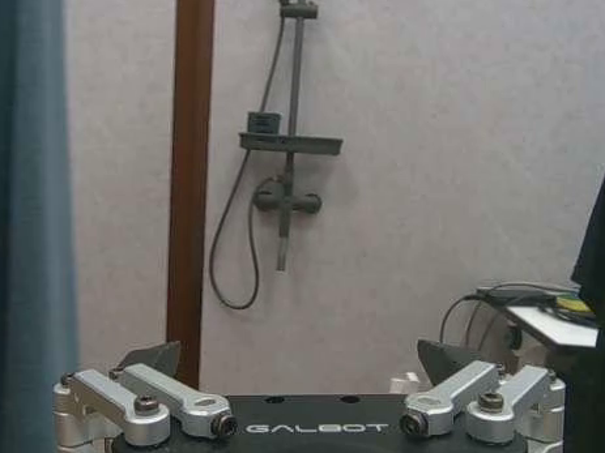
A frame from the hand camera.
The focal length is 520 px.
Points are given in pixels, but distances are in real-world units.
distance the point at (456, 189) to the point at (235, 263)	0.68 meters
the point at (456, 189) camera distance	1.51 meters
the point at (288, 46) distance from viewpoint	1.46 meters
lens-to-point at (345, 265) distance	1.53 meters
